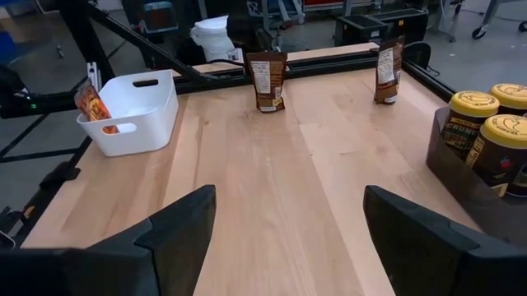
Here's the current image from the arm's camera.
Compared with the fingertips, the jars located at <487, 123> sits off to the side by 231 millimeters to the right.
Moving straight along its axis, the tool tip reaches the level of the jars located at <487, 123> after 184 millimeters.
